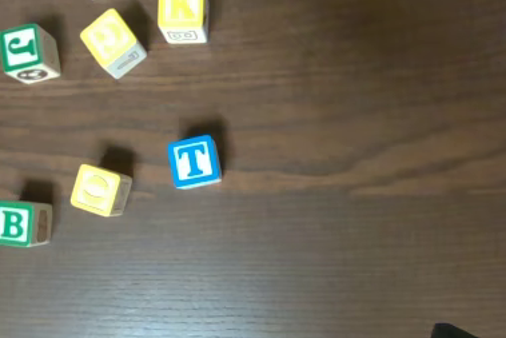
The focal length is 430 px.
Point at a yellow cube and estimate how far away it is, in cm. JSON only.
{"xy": [100, 190], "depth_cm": 29.7}
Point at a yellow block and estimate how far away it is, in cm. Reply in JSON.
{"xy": [110, 38], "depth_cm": 29.2}
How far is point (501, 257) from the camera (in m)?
0.289
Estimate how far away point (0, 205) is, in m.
0.307
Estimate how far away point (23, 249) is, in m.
0.338
